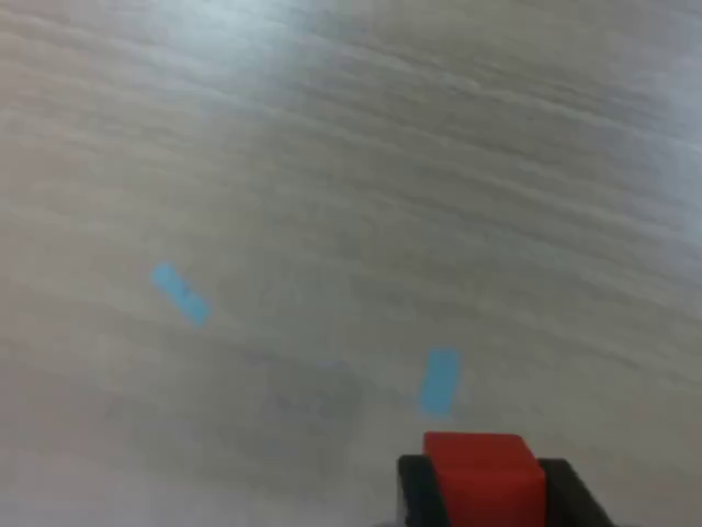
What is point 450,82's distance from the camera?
20.9cm

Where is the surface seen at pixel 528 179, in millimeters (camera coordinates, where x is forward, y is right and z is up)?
(215, 57, 28)

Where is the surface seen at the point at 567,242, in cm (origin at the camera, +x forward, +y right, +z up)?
(22.0, 7.1, 0.8)

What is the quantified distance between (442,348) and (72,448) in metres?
0.137

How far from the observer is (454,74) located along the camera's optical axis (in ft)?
0.684

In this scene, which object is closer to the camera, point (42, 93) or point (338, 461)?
point (42, 93)

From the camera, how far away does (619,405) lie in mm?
233

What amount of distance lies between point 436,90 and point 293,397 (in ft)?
0.376

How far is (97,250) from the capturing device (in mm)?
226

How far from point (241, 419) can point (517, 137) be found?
13.4cm

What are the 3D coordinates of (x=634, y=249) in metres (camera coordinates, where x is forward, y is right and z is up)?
(0.220, 0.092, 0.005)

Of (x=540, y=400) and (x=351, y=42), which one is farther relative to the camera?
(x=540, y=400)

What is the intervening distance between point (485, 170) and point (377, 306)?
0.188 ft

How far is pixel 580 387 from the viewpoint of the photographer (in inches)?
9.12

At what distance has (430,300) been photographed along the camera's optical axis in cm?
22.6

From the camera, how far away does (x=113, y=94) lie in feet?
0.701

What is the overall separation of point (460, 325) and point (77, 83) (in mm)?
146

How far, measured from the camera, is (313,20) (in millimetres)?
206

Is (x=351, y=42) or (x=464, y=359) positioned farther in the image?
(x=464, y=359)

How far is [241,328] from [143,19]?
103 millimetres

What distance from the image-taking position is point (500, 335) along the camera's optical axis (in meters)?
0.228
